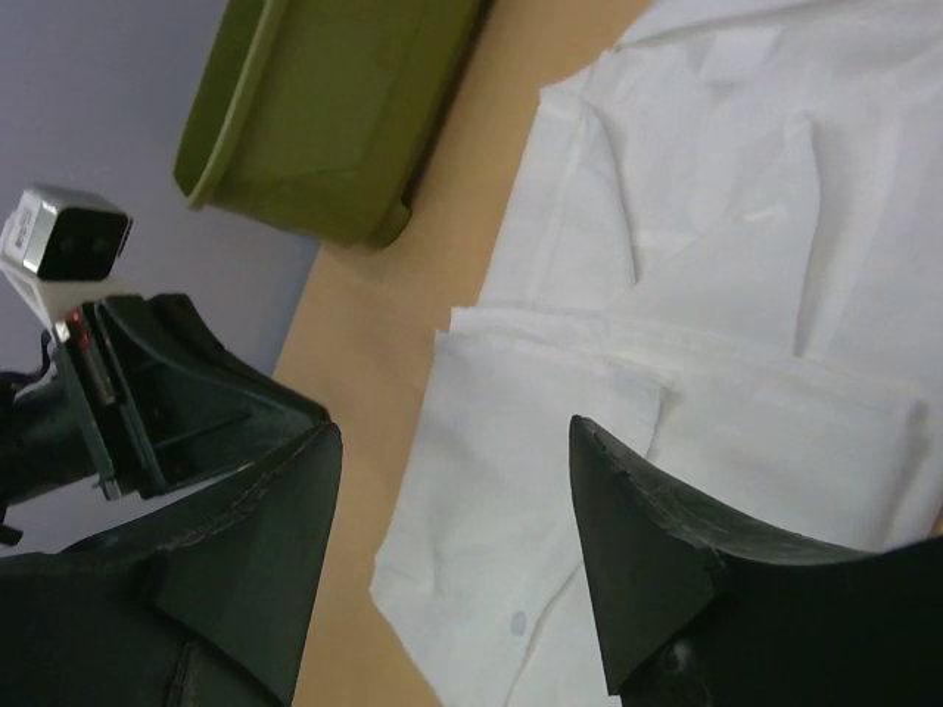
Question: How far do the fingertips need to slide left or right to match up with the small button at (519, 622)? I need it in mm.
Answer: Right 28 mm

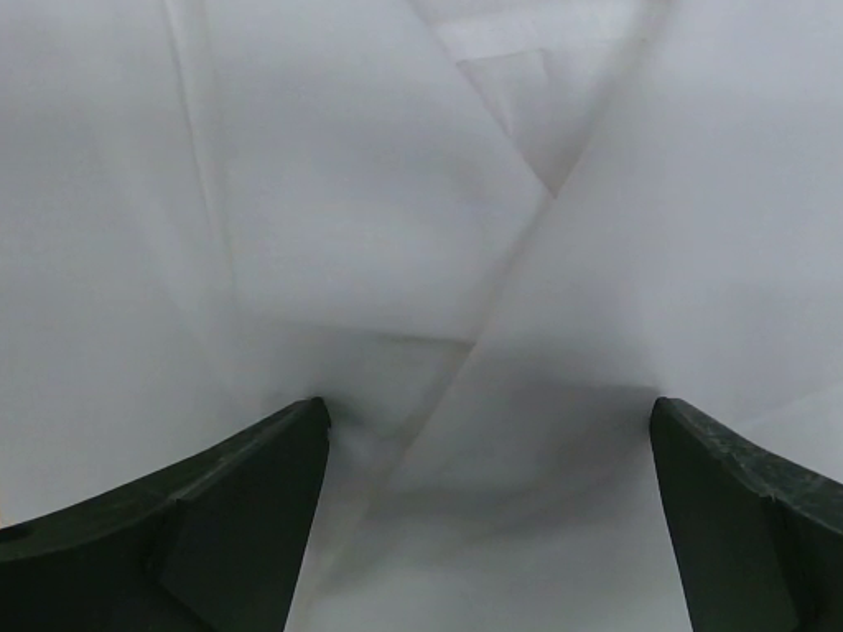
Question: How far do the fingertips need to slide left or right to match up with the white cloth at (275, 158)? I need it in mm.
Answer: Left 45 mm

